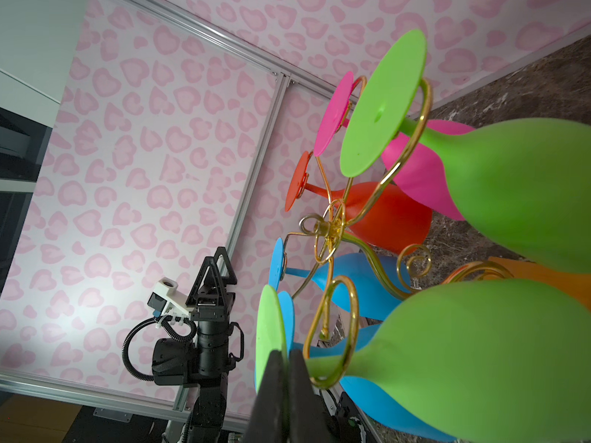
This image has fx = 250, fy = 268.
Measure the surface at column 181, row 190 to the surface at column 444, row 108, straight line.
73.8 cm.

Are the camera and the surface at column 284, row 380 more than 20 cm apart? Answer yes or no.
No.

The surface at column 207, row 349 to the surface at column 206, row 325, how far?
4.3 cm.

